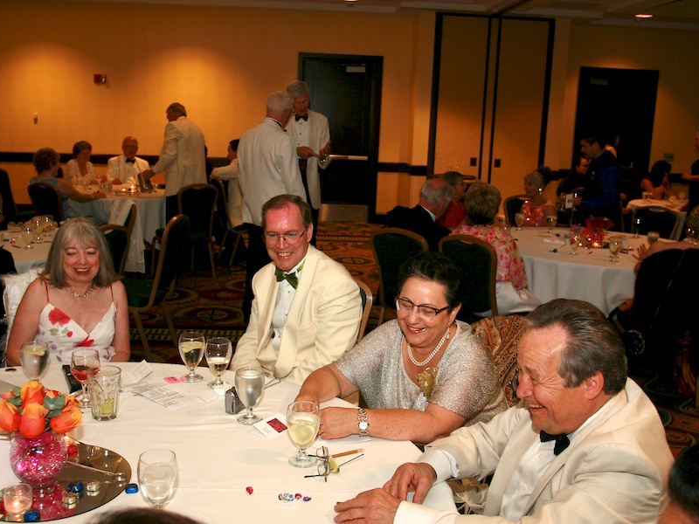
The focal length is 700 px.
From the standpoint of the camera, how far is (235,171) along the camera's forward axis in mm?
7712

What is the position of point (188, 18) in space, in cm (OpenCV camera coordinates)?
(-241, -364, 1043)

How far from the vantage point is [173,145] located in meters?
7.80

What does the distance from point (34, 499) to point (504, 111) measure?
991 cm

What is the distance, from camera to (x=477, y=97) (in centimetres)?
1048

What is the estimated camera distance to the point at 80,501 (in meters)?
1.53

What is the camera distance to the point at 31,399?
152 centimetres

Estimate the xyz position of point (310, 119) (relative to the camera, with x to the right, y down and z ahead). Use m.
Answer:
(-0.41, -1.50, 7.35)

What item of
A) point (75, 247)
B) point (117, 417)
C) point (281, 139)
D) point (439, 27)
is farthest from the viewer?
point (439, 27)

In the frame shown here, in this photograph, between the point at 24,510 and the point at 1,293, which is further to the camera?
the point at 1,293

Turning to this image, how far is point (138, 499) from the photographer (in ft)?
5.14

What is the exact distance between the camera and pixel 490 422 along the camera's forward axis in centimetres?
209

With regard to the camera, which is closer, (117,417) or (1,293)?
(117,417)

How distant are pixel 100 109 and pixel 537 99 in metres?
6.61

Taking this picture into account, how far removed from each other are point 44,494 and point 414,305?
1190 mm

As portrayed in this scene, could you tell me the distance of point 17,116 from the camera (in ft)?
34.5

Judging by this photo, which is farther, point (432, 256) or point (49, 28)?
point (49, 28)

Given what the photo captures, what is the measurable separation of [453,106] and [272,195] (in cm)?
539

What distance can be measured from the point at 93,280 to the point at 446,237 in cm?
227

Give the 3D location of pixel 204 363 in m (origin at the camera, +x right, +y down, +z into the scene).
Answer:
(-0.57, 0.40, 2.76)

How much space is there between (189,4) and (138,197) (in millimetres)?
4312

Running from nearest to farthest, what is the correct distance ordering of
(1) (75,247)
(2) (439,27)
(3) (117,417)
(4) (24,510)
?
(4) (24,510) → (3) (117,417) → (1) (75,247) → (2) (439,27)

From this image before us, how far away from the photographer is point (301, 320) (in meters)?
2.83
